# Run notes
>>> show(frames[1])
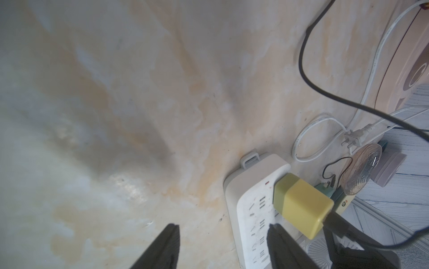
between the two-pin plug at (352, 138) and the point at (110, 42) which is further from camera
The two-pin plug at (352, 138)
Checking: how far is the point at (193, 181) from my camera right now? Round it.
Roughly 13 cm
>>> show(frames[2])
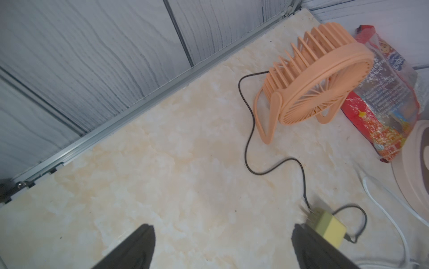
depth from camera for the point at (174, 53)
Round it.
Roughly 27 cm
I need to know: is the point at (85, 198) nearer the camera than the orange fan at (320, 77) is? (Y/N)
N
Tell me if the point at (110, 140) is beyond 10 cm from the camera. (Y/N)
Y
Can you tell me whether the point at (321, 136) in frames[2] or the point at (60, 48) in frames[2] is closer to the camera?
The point at (60, 48) in frames[2]
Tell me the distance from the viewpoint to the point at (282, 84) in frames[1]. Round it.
Roughly 14 cm
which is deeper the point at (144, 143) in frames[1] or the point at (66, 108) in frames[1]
The point at (144, 143) in frames[1]
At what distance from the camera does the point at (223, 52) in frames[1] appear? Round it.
Roughly 10 cm
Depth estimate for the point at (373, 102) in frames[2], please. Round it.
Roughly 28 cm
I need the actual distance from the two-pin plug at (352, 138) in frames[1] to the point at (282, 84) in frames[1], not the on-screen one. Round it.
Roughly 24 cm
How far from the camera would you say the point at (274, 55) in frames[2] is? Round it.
Roughly 33 cm
